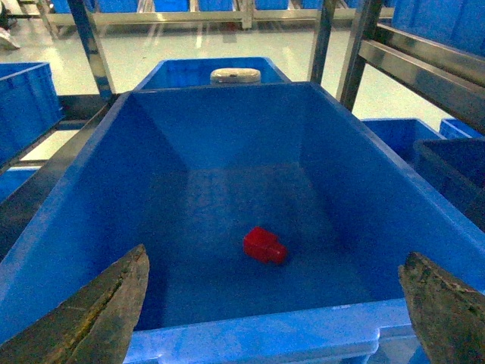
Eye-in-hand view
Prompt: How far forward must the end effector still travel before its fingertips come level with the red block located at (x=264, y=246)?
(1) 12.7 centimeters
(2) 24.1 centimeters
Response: (2) 24.1 centimeters

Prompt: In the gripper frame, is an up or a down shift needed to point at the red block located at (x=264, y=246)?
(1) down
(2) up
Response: (1) down

